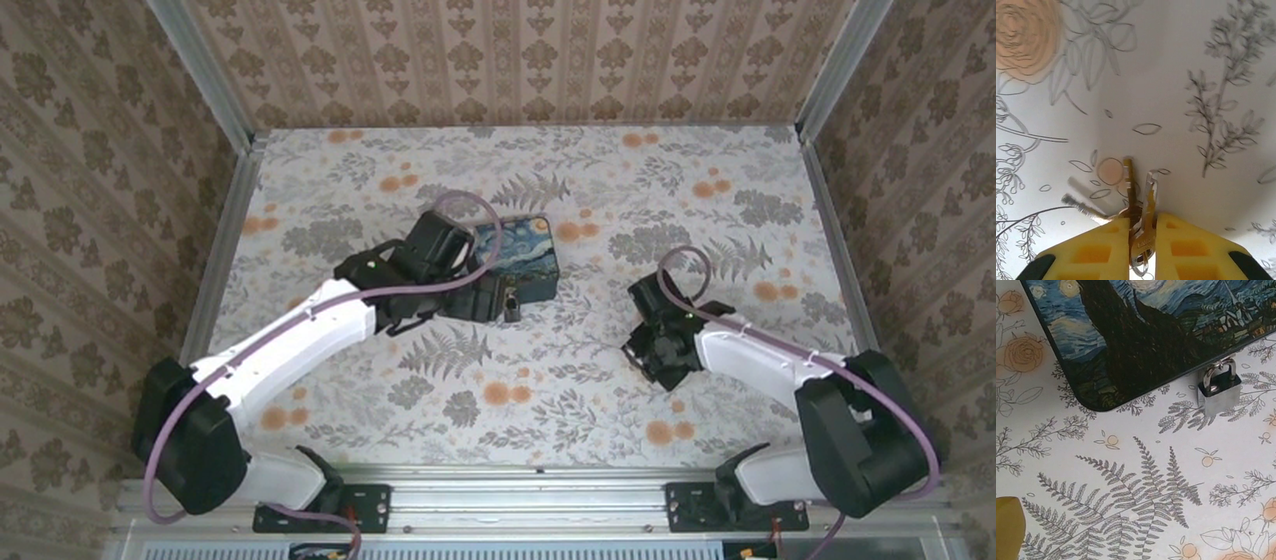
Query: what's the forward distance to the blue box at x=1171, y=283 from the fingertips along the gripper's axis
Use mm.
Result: The blue box at x=1171, y=283 is 108 mm ahead.
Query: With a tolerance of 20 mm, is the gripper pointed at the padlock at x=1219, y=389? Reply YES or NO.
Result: NO
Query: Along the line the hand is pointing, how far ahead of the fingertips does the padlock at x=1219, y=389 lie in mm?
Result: About 126 mm along the axis.
